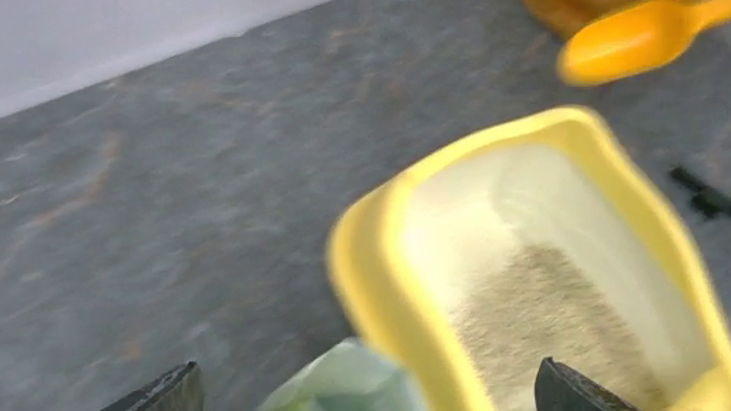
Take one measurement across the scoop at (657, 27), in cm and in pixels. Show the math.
Real size ≈ 5.9 cm
Endpoints: (647, 0), (671, 60)
Size in pixels = √((671 - 647)² + (60 - 0)²) = 65 px
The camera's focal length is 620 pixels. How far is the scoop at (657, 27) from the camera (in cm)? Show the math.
Depth = focal length × real size / size in pixels = 620 × 5.9 / 65 = 56.3 cm
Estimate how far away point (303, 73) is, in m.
0.661
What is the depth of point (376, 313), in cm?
46.4
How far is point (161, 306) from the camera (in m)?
0.537
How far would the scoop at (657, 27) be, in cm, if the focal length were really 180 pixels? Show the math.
Depth = focal length × real size / size in pixels = 180 × 5.9 / 65 = 16.3 cm
